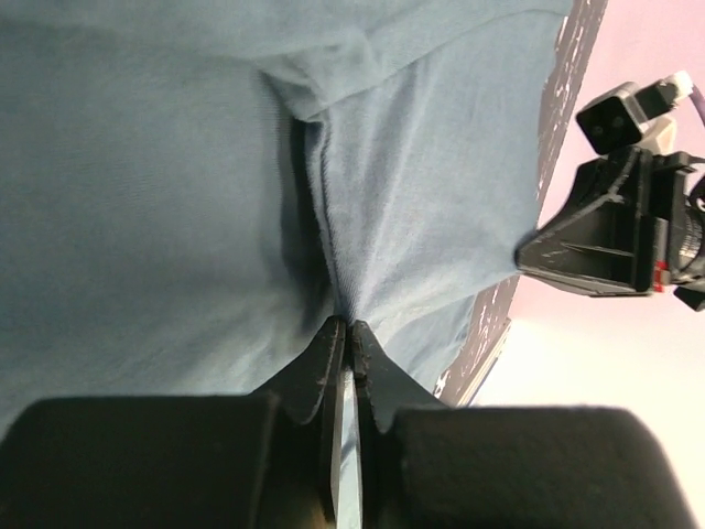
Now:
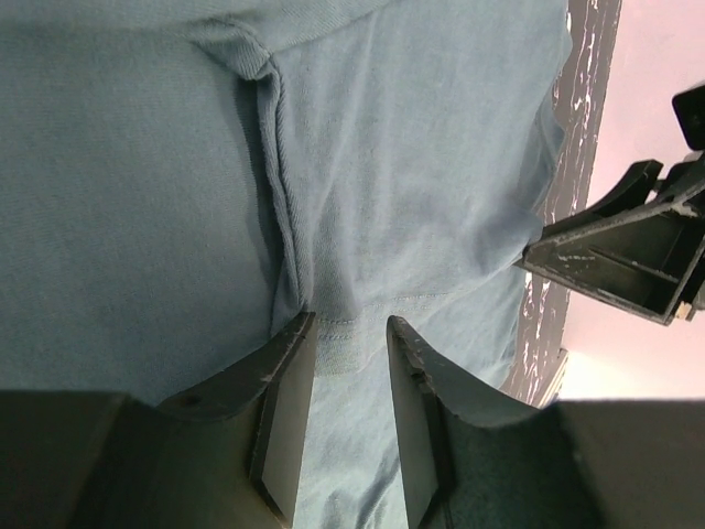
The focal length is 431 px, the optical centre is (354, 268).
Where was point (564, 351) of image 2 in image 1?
[509, 320]
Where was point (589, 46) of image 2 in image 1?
[577, 38]
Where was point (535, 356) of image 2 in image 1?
[488, 320]
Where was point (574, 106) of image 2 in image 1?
[556, 93]
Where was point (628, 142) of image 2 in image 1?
hidden
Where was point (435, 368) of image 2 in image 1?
on the gripper
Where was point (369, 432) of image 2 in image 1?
hidden
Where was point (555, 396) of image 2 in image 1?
[496, 359]
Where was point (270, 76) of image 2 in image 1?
moved
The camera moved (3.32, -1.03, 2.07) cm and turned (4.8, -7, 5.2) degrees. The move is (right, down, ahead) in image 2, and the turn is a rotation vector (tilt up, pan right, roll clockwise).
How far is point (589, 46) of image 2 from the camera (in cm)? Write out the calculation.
In image 1: (577, 38)
Lens distortion: small
Corrected for the turn = (577, 38) rotated by (-4.8, 7, -5.2) degrees = (615, 47)
Shift in x = 615 - 589 = 26 px
Pixels from centre = 615 - 354 = 261 px
Depth = (focal length · move right - pixels from centre · move ahead) / shift = (431 · 3.32 - 261 · 2.07) / 26 = (1430.92 - 540.27) / 26 = 890.65 / 26 = 34.3 cm
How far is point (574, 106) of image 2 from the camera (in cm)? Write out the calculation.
In image 1: (556, 93)
Lens distortion: small
Corrected for the turn = (556, 93) rotated by (-4.8, 7, -5.2) degrees = (600, 104)
Shift in x = 600 - 574 = 26 px
Pixels from centre = 600 - 354 = 246 px
Depth = (focal length · move right - pixels from centre · move ahead) / shift = (431 · 3.32 - 246 · 2.07) / 26 = (1430.92 - 509.22) / 26 = 921.7 / 26 = 35.5 cm
